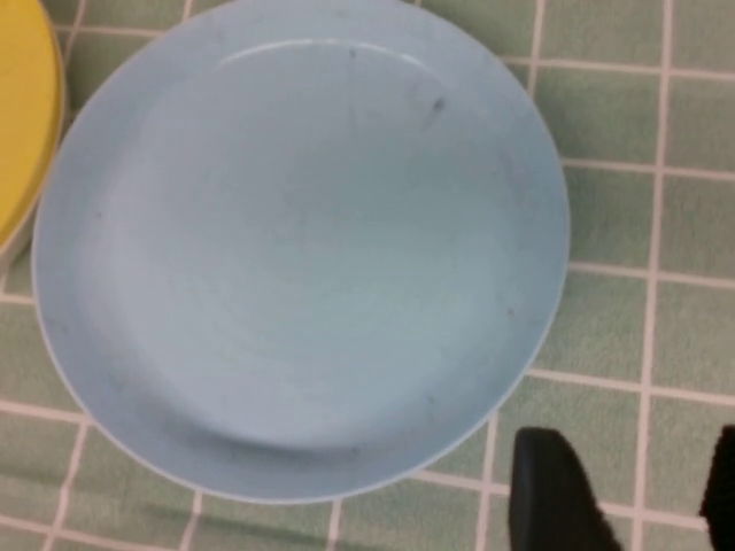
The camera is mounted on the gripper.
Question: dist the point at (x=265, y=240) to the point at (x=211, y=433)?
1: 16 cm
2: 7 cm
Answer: 2

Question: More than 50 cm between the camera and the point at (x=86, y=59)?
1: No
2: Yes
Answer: 1

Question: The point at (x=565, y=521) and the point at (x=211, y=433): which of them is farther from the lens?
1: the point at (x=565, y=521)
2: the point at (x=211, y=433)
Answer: 2

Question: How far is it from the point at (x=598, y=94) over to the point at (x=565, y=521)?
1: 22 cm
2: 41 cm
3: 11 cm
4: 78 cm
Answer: 1

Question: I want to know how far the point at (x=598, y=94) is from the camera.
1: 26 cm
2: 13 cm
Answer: 1

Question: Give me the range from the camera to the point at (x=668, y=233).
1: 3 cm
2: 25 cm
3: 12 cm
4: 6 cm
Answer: 2

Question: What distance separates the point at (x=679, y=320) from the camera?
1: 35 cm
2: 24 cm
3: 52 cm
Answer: 2

